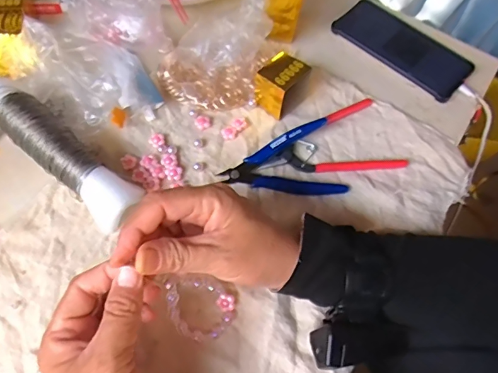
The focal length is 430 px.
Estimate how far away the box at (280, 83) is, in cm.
44.3
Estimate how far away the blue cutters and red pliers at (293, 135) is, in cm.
42.2
